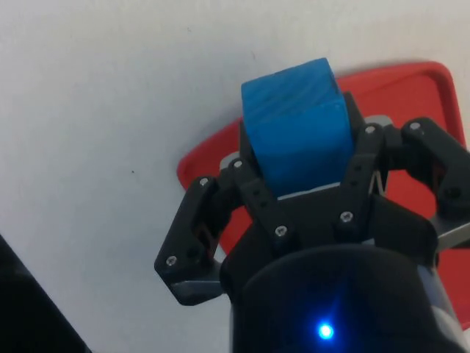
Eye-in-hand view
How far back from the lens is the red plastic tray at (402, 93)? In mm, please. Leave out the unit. 391
